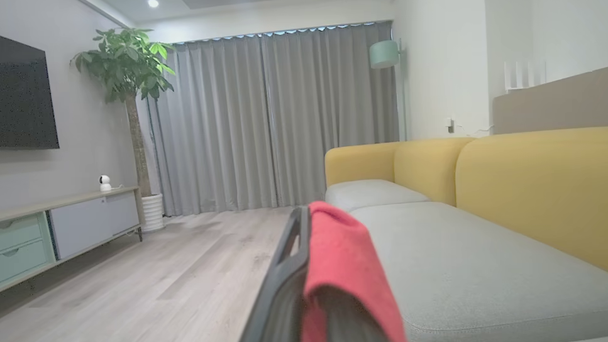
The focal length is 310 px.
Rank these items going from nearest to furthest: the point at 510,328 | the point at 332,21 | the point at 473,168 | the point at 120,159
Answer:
the point at 510,328
the point at 473,168
the point at 120,159
the point at 332,21

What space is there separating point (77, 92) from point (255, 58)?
6.084 feet

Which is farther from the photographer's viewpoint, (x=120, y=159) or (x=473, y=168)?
(x=120, y=159)

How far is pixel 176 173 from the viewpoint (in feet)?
12.628

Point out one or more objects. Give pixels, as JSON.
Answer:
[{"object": "red cloth", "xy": [342, 253]}]

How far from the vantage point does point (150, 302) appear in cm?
152.5

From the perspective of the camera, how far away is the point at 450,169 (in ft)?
5.433

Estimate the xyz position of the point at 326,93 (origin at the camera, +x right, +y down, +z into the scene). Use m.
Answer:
(0.278, -0.915, 3.739)

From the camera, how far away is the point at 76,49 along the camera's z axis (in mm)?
2705

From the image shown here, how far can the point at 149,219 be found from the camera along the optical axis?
3.069m

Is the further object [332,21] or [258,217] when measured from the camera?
[332,21]

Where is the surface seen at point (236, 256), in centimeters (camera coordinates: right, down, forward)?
(-46.2, 59.6, 210.3)

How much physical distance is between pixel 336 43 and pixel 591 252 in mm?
3433

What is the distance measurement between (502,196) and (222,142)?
3.196 metres

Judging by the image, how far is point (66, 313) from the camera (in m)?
1.485

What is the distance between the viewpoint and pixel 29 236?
1.681 m

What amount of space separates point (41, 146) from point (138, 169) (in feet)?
3.374

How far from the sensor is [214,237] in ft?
8.659
